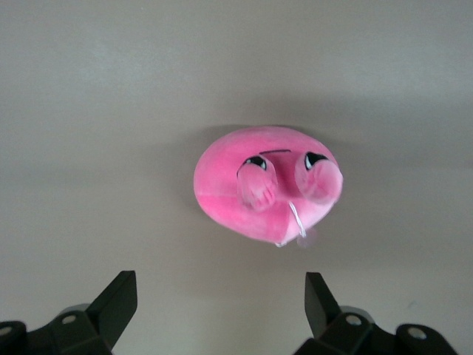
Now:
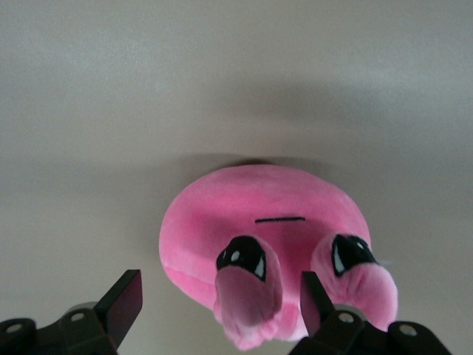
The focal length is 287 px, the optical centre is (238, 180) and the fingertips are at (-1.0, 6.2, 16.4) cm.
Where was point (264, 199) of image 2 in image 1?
[264, 140]
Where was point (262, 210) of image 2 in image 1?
[263, 146]
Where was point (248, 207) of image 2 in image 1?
[254, 145]
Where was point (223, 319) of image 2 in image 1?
[243, 193]
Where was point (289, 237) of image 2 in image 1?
[280, 160]
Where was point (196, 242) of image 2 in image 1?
[222, 172]
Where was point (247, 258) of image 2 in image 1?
[255, 160]
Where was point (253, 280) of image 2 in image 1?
[260, 169]
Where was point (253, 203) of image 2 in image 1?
[257, 143]
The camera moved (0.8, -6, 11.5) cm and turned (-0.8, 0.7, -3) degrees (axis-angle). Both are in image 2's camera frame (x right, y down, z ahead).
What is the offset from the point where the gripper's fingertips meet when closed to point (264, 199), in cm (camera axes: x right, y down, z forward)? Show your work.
Match in image 1: (264, 140)
Lens distortion: small
Without the rotation = (264, 140) rotated by (0.8, -0.7, 3) degrees = (263, 137)
Parallax in y = 137 − 199 = -62 px
Pixels from centre = 137 − 180 = -43 px
Depth = (focal length × move down − pixels from centre × move ahead) / parallax = (287 × (-6) − (-43) × 11.5) / (-62) = (-1722 − (-494.5)) / (-62) = -1227.5 / (-62) = 19.8 cm
Right of the camera = (x − centre x) × depth / focal length = (264 − 238) × 19.8 / 287 = 1.8 cm
Down from the camera = (y − centre y) × depth / focal length = (199 − 180) × 19.8 / 287 = 1.3 cm
From the fingertips = (right, down, depth) − fingertips = (1.8, 1.3, 19.8) − (-1.0, 6.2, 16.4) = (2.8, -4.9, 3.4) cm
Would the fingertips close on that exact spot? no
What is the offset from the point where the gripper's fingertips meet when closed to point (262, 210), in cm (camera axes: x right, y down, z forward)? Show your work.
Match in image 1: (263, 146)
Lens distortion: small
Without the rotation = (263, 146) rotated by (0.8, -0.7, 3) degrees = (261, 143)
Parallax in y = 143 − 210 = -67 px
Pixels from centre = 143 − 180 = -37 px
Depth = (focal length × move down − pixels from centre × move ahead) / parallax = (287 × (-6) − (-37) × 11.5) / (-67) = (-1722 − (-425.5)) / (-67) = -1296.5 / (-67) = 19.4 cm
Right of the camera = (x − centre x) × depth / focal length = (262 − 238) × 19.4 / 287 = 1.6 cm
Down from the camera = (y − centre y) × depth / focal length = (210 − 180) × 19.4 / 287 = 2.0 cm
From the fingertips = (right, down, depth) − fingertips = (1.6, 2.0, 19.4) − (-1.0, 6.2, 16.4) = (2.6, -4.2, 3.0) cm
Would the fingertips close on that exact spot? no
